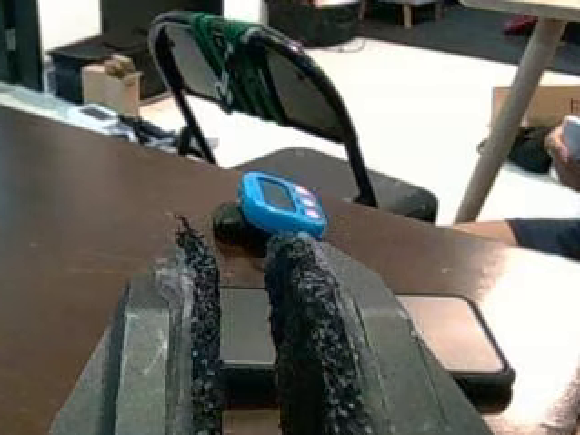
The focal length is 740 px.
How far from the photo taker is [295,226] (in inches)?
19.29

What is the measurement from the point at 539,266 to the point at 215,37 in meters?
0.659

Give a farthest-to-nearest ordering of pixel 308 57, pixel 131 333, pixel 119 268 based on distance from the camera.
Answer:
pixel 308 57 > pixel 119 268 > pixel 131 333

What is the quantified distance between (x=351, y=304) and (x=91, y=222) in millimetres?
451

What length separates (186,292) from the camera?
87 millimetres

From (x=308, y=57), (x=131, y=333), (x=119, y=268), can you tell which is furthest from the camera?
(x=308, y=57)

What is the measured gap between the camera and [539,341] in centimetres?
41.8

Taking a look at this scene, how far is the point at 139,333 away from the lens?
0.081 metres

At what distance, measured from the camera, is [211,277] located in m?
0.095

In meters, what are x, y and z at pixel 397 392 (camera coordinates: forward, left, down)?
(0.079, -0.011, 0.018)

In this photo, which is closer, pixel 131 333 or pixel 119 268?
pixel 131 333

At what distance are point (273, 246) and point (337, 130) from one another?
90.9cm

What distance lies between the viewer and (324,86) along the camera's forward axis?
0.976 meters

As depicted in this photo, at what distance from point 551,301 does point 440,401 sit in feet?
1.304

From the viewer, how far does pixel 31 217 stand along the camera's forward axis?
1.709 ft

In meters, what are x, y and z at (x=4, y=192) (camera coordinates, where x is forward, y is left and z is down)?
(0.559, 0.224, -0.020)

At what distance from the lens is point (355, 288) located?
9.4cm

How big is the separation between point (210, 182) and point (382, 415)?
1.708ft

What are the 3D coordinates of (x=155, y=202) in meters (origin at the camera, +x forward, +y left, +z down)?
(0.552, 0.102, -0.011)

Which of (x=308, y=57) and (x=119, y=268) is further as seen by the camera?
(x=308, y=57)

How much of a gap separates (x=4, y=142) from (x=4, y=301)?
28.1 cm

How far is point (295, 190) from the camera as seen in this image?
20.87 inches
